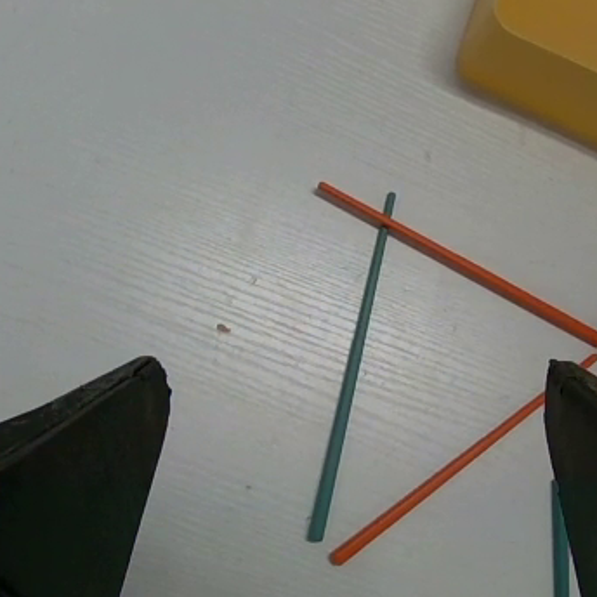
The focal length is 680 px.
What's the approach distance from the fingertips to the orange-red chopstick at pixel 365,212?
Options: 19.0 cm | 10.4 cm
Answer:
19.0 cm
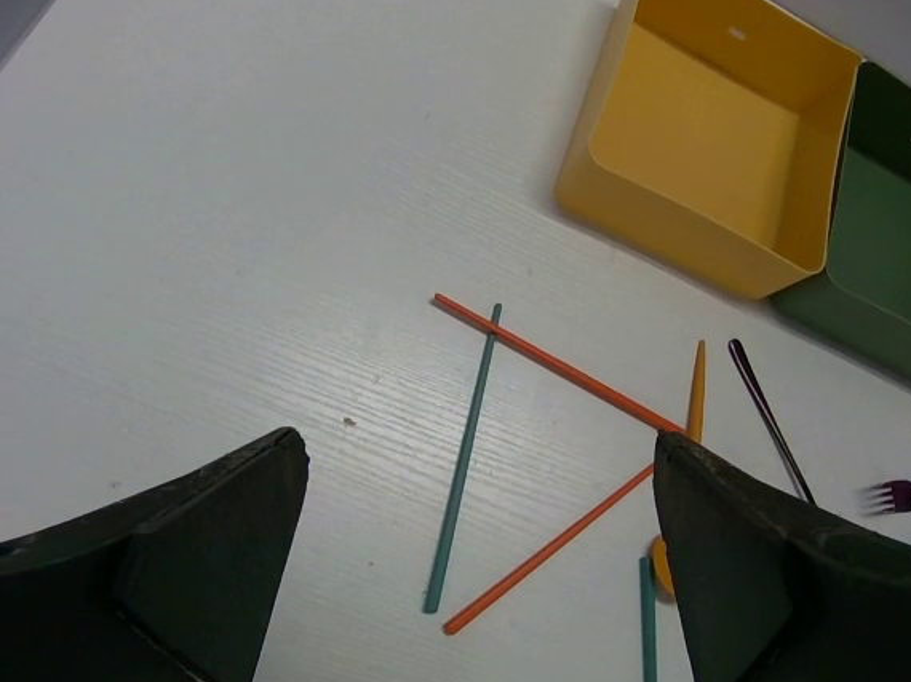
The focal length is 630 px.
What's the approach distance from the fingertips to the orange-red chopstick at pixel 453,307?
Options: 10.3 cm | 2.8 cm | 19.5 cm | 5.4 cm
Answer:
19.5 cm
